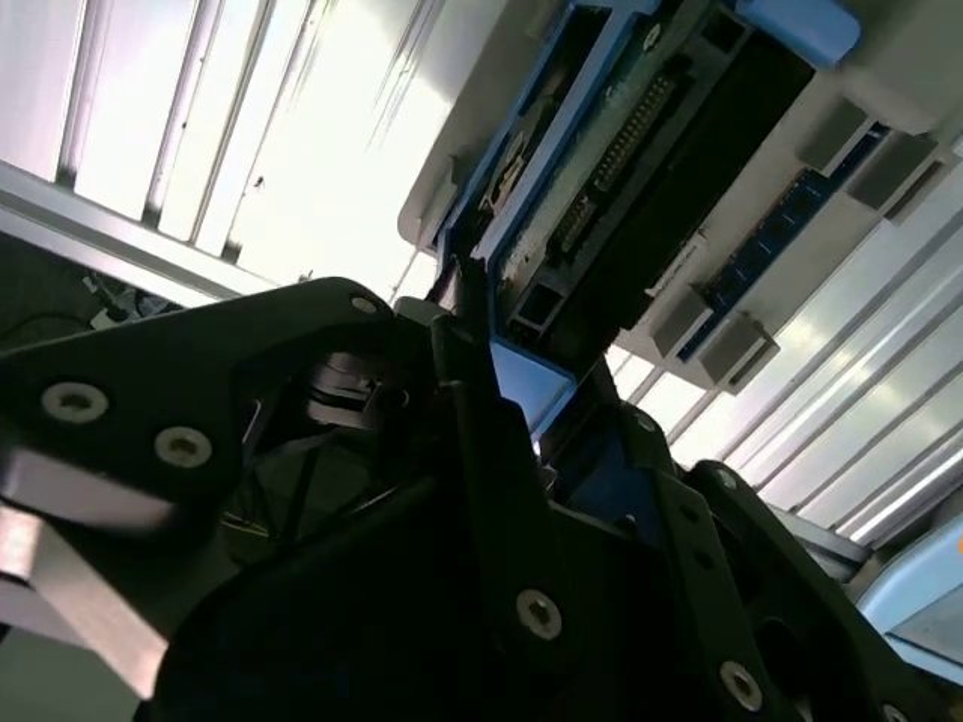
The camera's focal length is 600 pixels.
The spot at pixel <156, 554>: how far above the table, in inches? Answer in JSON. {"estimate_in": 9.7}
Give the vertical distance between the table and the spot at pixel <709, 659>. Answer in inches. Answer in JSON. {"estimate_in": 9.9}
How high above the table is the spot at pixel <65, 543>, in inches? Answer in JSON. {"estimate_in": 9.8}
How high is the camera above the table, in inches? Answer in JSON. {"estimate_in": 11.4}
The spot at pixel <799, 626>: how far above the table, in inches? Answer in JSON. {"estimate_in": 9.2}
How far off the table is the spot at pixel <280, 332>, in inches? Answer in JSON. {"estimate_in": 8.3}
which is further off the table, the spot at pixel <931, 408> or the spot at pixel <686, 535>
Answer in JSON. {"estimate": "spot at pixel <686, 535>"}
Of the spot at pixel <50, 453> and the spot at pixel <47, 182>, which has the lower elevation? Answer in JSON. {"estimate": "spot at pixel <47, 182>"}
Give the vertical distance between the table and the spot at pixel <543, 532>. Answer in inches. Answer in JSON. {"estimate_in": 9.3}
